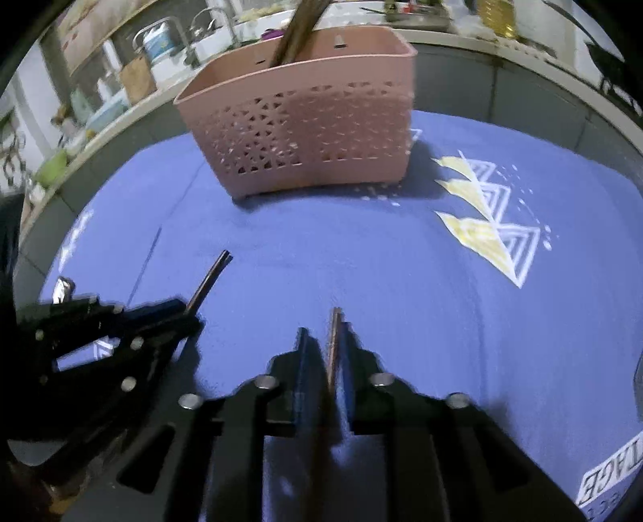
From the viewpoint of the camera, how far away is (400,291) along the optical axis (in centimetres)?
13.6

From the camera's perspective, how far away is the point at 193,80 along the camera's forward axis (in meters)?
0.131

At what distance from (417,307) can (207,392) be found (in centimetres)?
13.1

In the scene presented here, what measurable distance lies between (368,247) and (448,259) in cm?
5.2

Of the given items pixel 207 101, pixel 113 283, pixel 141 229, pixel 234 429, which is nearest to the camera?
pixel 234 429

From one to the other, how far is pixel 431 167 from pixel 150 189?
343 mm

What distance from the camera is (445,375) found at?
0.354 feet

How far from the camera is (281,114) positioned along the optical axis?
0.132m

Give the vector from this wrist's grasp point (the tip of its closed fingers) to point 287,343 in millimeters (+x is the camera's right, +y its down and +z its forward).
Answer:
(-21, 2, 3)

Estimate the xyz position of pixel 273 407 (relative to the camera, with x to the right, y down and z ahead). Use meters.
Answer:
(-0.016, 0.043, 0.071)

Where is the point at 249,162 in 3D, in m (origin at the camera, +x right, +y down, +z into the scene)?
(-0.056, -0.085, 0.166)

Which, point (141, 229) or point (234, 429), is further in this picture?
point (141, 229)

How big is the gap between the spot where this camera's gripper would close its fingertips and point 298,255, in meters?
0.061

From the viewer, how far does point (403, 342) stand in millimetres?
121

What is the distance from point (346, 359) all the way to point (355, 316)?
0.133 ft

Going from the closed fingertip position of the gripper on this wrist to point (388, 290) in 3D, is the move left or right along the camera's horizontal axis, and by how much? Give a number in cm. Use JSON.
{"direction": "right", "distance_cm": 3.5}

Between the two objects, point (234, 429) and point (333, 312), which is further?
point (333, 312)

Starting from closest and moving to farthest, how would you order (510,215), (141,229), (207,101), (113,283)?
1. (207,101)
2. (510,215)
3. (113,283)
4. (141,229)

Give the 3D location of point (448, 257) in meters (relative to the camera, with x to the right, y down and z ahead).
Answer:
(0.078, -0.011, 0.140)

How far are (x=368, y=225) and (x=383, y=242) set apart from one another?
0.017 metres

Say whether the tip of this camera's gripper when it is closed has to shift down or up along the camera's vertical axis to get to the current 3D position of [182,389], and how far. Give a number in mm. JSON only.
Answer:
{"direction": "down", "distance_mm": 35}

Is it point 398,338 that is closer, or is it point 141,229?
point 398,338

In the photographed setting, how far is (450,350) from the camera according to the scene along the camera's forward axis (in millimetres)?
113

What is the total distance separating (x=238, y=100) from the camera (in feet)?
0.396

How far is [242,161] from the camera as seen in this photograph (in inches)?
6.52

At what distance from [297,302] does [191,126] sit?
5.77 inches

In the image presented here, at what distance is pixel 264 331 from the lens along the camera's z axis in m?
0.138
